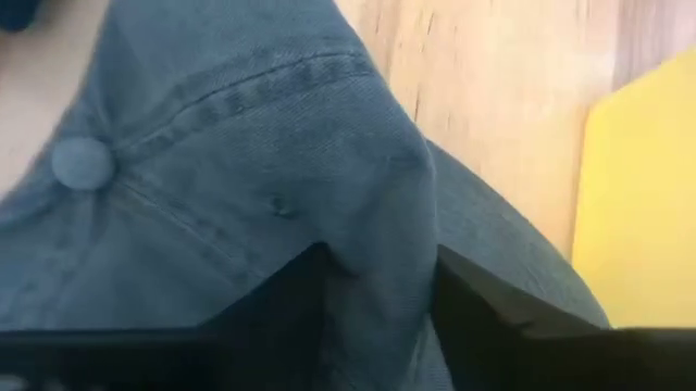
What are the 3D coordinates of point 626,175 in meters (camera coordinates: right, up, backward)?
(0.107, 0.008, -0.134)

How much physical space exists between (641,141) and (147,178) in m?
0.176

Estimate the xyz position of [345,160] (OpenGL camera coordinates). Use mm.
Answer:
(-1, 11, -101)

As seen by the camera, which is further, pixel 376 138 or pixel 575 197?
pixel 575 197

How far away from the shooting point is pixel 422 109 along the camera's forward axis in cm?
15.5

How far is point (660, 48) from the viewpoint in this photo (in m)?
0.182

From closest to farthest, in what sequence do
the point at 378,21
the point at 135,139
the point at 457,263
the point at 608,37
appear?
the point at 457,263 → the point at 135,139 → the point at 378,21 → the point at 608,37

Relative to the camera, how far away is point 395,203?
0.324 ft

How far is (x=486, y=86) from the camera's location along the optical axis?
0.530 feet

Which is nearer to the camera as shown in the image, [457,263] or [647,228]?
[457,263]

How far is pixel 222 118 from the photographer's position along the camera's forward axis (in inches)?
4.05

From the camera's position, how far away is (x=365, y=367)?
0.348ft

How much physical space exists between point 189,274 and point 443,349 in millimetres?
79

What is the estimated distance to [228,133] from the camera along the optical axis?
103mm

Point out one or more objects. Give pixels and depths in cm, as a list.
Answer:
- top button (81, 163): 11.2 cm

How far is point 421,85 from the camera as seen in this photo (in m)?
0.156

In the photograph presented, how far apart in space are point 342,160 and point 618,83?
16.3cm

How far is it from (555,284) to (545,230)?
0.116ft
